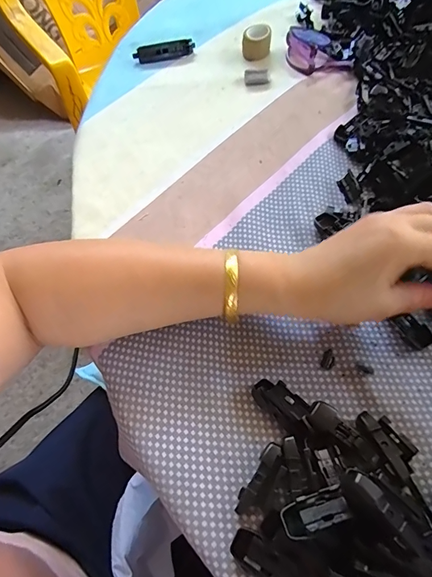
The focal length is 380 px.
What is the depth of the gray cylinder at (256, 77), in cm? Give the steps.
Edge pixels: (243, 78), (268, 76)
Physical size ≈ 2.9 cm
Size in pixels = √((268 − 243)² + (78 − 76)²) = 25 px
Distance = focal length × physical size ÷ size in pixels = 380 × 2.9 ÷ 25 = 44.1 cm
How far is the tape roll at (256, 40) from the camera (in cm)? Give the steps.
Edge pixels: (256, 24), (256, 60)
Physical size ≈ 4.5 cm
Size in pixels = 60 − 24 = 36 px
Distance = focal length × physical size ÷ size in pixels = 380 × 4.5 ÷ 36 = 47.5 cm
